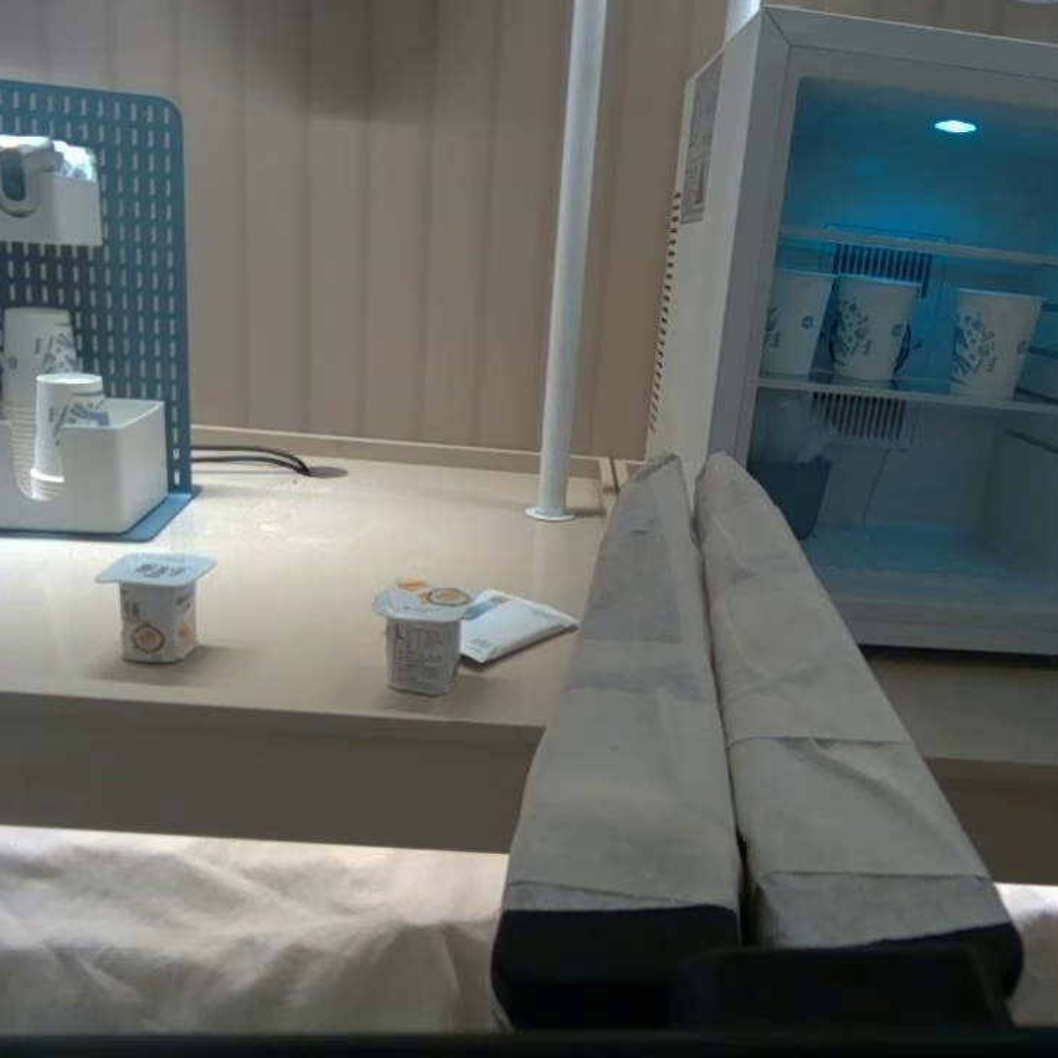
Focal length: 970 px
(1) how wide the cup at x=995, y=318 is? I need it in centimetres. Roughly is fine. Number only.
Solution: 6
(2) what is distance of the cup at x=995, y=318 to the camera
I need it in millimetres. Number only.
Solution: 800
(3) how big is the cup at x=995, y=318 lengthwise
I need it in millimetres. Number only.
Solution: 87
